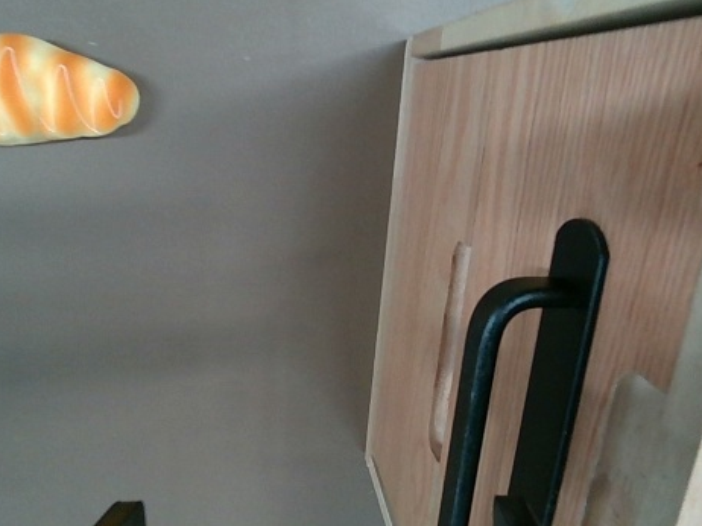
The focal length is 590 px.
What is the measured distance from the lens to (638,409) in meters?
0.156

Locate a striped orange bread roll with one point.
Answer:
[15,90]

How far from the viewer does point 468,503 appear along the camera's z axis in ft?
0.732

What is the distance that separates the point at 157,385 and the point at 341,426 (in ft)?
0.501

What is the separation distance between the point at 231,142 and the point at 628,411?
0.325m

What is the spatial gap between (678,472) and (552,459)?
63 mm

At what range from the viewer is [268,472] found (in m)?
0.491

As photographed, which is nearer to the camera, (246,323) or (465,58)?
(465,58)

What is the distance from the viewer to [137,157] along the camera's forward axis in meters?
0.407

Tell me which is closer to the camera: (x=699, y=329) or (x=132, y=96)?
(x=699, y=329)

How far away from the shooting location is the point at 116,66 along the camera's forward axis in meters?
0.390

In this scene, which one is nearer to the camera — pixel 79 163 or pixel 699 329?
pixel 699 329

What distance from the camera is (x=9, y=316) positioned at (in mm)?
422

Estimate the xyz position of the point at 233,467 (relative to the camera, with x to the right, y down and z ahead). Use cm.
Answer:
(-9.8, 17.1, 48.5)

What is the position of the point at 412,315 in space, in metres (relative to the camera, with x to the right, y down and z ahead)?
(0.041, 0.035, 0.386)

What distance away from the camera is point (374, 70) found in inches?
16.48

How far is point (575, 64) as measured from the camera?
198mm

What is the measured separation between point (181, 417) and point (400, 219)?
23.3cm
